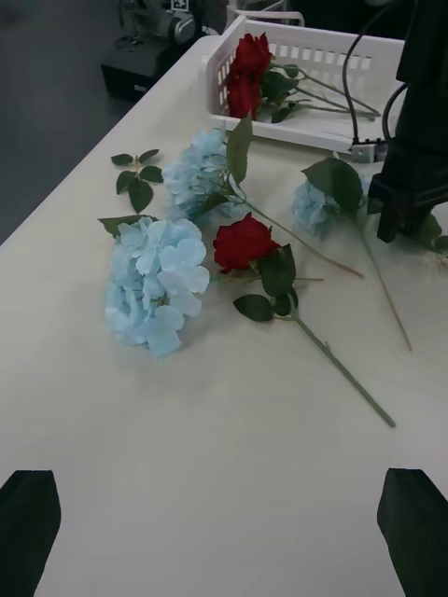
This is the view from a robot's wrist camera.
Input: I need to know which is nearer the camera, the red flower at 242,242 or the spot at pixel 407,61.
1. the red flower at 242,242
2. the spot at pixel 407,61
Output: 2
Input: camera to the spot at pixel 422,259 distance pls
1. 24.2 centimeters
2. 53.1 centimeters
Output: 2
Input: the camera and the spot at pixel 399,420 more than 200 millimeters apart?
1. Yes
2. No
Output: 1
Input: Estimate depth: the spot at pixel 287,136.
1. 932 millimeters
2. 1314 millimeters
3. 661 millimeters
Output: 3
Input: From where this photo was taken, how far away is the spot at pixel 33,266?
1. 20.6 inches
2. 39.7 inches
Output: 1
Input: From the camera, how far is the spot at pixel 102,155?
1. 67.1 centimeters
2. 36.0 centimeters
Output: 1
